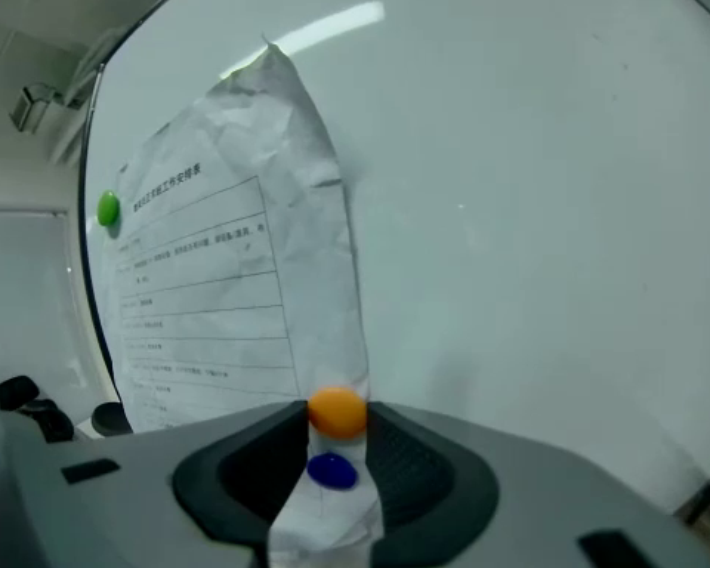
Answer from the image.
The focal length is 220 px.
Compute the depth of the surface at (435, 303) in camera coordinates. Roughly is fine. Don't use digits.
Eighty-eight millimetres

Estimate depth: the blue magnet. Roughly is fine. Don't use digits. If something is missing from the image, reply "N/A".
One hundred millimetres

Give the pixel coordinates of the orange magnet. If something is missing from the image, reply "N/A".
(337, 410)

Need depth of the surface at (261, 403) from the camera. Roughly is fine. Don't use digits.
One hundred eight millimetres

